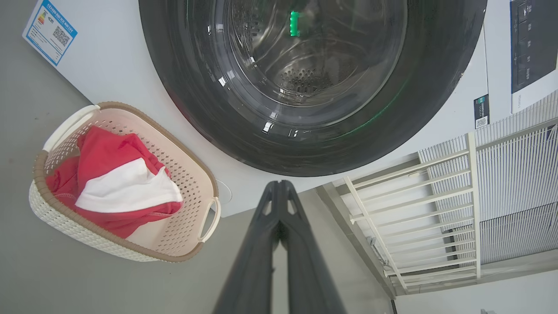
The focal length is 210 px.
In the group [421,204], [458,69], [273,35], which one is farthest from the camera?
[421,204]

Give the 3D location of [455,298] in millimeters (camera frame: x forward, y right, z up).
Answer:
(1787, 1558, -1294)

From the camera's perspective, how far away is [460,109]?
14.36 inches

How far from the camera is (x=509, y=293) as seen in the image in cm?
160.3

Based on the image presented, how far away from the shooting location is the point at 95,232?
0.852 feet

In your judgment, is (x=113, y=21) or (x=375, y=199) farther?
(x=375, y=199)

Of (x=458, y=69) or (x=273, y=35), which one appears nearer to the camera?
(x=458, y=69)

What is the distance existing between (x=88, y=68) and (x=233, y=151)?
1.038ft

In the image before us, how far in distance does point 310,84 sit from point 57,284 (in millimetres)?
523

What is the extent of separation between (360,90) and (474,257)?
219.6cm

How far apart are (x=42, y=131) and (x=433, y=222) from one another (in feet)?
7.036

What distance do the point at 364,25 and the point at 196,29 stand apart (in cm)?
25.5

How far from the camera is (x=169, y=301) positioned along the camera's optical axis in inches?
16.92

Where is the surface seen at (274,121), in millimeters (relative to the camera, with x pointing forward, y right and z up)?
(423, -8, 59)

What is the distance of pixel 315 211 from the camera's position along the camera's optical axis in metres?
1.402

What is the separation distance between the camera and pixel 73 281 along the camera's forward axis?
0.317 meters

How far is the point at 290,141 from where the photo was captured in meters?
0.408

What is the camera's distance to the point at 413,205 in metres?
1.584

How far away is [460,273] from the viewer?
1837 mm

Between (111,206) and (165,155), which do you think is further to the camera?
(165,155)

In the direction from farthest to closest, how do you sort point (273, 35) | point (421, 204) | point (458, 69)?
point (421, 204) > point (273, 35) > point (458, 69)

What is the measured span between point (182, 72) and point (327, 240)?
132.8 cm

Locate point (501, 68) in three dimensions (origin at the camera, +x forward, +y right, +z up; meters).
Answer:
(0.323, 0.358, 0.134)
